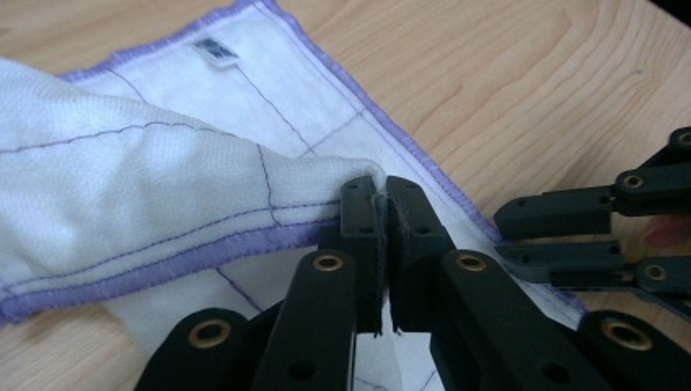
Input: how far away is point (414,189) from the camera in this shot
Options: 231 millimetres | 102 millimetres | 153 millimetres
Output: 102 millimetres
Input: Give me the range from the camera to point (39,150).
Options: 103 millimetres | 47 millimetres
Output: 103 millimetres
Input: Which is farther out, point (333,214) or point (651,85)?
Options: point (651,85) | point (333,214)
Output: point (651,85)
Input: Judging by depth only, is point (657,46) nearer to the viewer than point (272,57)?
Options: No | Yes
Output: No
